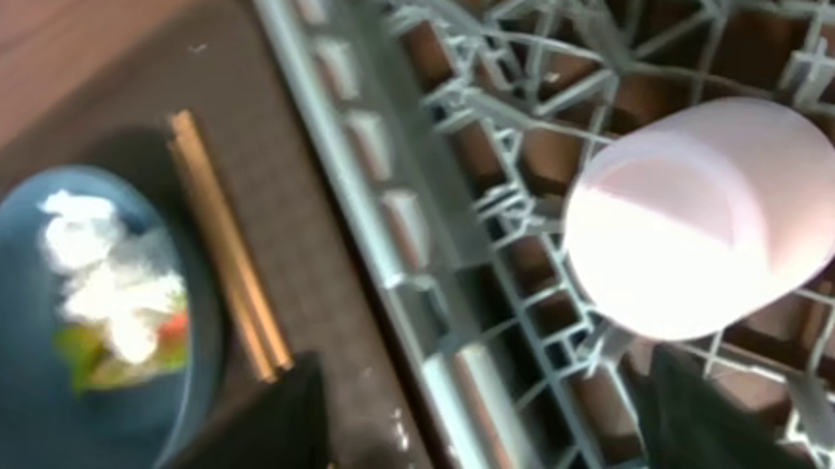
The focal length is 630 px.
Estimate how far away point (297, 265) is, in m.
0.36
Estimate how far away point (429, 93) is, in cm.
33.3
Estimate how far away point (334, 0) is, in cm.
29.9
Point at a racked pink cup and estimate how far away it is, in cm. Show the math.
Position in the image: (708, 201)
Edge pixels: (658, 123), (755, 307)
Span in pixels = √((755 − 658)² + (307 − 123)²) = 208 px
Physical span ≈ 5.4 cm
Depth = focal length × physical span / span in pixels = 630 × 5.4 / 208 = 16.4 cm
